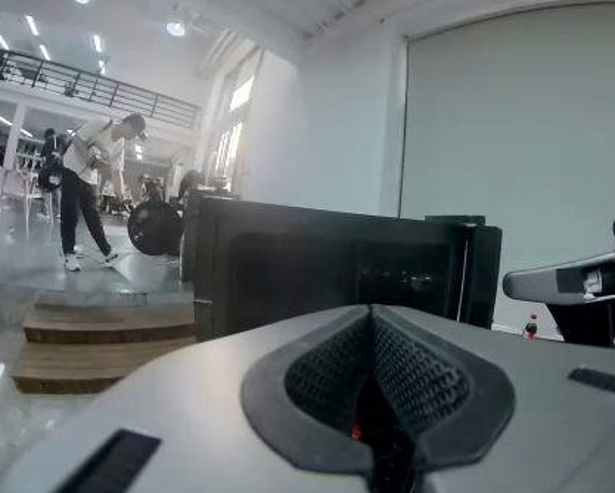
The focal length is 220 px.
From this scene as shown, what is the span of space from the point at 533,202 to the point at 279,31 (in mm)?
3020

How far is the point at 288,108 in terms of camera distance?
2.393 m

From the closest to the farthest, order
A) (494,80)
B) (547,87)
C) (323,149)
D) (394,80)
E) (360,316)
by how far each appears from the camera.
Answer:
(360,316)
(547,87)
(494,80)
(394,80)
(323,149)

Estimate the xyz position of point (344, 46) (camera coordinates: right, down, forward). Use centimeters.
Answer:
(25.9, -203.5, 171.9)

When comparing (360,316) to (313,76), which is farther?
(313,76)

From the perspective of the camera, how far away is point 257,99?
3.051 metres

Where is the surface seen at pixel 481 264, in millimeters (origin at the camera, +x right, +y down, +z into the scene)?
(273, 42, 292)

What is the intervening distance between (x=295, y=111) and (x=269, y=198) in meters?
1.046

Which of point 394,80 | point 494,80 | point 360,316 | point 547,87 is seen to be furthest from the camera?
point 394,80

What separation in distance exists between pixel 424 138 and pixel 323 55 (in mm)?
1633

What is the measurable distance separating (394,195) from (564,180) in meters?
1.137

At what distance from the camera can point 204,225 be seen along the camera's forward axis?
0.839ft

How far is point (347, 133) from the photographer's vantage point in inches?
67.06

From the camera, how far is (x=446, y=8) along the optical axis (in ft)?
3.060

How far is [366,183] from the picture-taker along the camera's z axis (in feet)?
5.153

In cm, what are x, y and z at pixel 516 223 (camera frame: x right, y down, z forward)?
(118.7, -7.7, 92.5)

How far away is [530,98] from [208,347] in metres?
1.784

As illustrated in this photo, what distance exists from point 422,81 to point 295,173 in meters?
1.486

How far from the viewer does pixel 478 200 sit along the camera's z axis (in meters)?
1.098

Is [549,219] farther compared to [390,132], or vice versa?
[390,132]

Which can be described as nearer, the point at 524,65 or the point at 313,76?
the point at 524,65

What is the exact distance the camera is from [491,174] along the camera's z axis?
1012mm

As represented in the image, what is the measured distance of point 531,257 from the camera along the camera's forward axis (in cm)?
87.2
